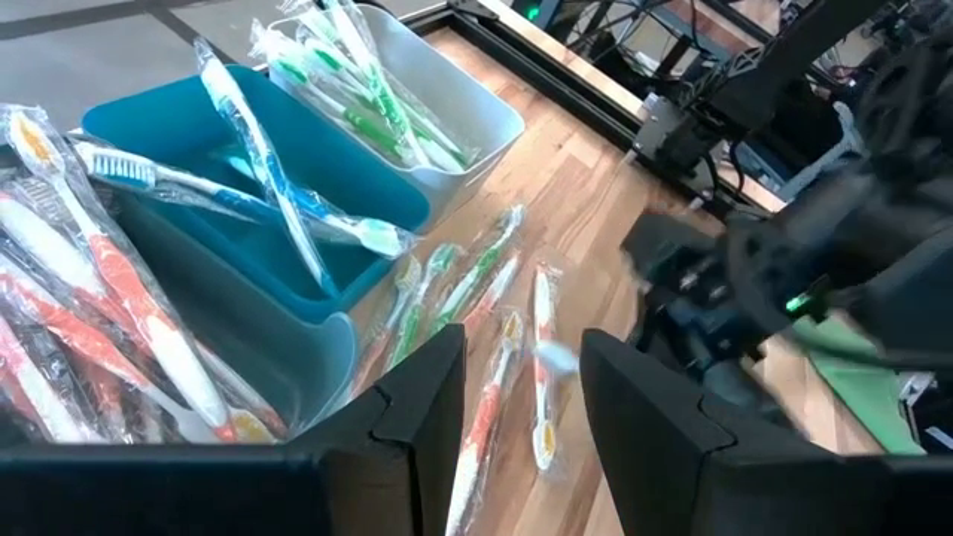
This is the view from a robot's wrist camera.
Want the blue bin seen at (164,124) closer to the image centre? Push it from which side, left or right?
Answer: left
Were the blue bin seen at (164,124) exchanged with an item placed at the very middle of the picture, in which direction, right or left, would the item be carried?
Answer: left
